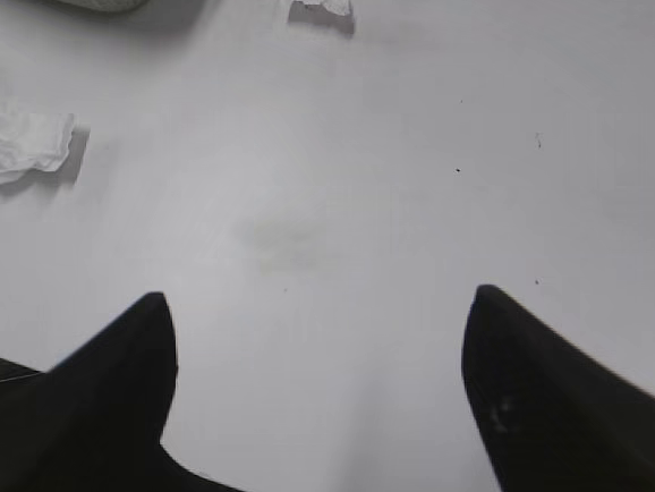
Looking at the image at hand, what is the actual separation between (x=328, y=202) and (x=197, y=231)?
0.078 metres

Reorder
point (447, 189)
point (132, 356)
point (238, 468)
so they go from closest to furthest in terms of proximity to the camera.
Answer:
point (132, 356), point (238, 468), point (447, 189)

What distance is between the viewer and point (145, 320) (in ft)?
0.340

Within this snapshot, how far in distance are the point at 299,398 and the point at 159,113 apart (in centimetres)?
18.8

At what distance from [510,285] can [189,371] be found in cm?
18.5

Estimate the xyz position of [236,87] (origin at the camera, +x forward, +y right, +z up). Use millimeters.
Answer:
(341, -57, 98)

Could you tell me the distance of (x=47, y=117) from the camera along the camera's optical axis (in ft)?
1.077

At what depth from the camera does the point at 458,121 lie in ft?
1.101

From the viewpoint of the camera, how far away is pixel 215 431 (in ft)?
0.996

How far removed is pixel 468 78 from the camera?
34.1cm

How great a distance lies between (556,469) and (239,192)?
26.9 cm

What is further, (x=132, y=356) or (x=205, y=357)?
(x=205, y=357)

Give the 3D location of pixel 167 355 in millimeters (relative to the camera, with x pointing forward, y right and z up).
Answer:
(116, -33, -22)

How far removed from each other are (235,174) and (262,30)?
9.7 centimetres

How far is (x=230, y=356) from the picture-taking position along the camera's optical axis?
311 millimetres

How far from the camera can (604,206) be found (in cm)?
32.5

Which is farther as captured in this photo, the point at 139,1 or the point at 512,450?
the point at 139,1

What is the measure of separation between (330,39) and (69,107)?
166 millimetres

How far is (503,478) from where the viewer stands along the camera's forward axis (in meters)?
0.105

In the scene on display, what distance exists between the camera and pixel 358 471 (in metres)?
0.299

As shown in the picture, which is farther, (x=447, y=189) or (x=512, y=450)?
(x=447, y=189)

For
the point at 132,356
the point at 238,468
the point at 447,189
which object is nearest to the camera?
the point at 132,356

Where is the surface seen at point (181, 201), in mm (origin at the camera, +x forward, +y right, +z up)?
(328, -86, 27)
